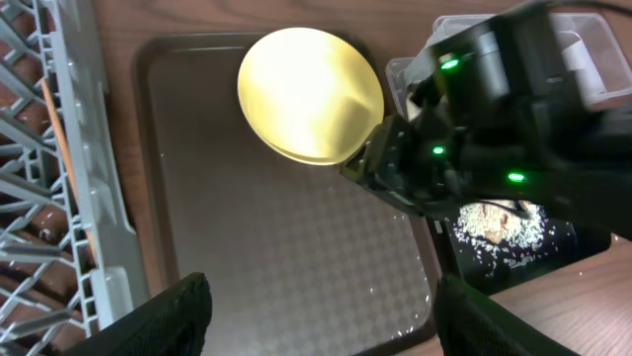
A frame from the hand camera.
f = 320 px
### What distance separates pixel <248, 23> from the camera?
41 centimeters

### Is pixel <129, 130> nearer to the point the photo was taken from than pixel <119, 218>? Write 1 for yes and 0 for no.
0

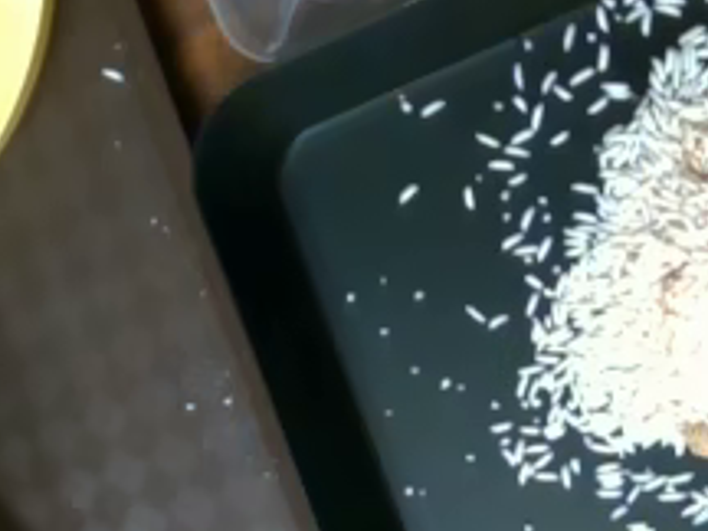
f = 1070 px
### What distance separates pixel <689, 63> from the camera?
28 centimeters

